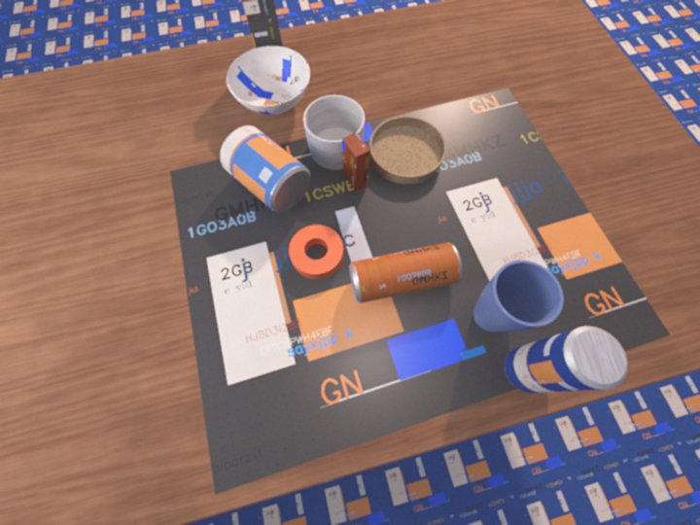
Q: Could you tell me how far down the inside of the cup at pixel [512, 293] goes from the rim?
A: 9.9cm
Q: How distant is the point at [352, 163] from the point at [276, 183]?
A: 10.6cm
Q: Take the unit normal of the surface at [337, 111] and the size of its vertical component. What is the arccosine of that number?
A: 88 degrees
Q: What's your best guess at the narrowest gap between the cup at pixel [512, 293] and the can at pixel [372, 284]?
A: 3.0cm
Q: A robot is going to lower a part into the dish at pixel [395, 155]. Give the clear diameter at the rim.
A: 10.9cm
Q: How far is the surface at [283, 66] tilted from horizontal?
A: 54 degrees
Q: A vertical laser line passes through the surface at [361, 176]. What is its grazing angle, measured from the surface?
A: 0 degrees
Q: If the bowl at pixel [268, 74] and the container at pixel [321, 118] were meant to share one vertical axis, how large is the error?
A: 14.3cm
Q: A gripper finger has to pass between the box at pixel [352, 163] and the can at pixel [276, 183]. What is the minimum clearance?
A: 5.2cm
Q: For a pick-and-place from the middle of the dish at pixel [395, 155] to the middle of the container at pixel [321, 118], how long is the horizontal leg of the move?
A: 11.0cm
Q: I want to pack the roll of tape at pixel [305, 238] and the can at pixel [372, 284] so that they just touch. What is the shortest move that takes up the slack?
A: 1.7cm
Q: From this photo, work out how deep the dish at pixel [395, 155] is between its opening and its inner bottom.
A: 1.6cm
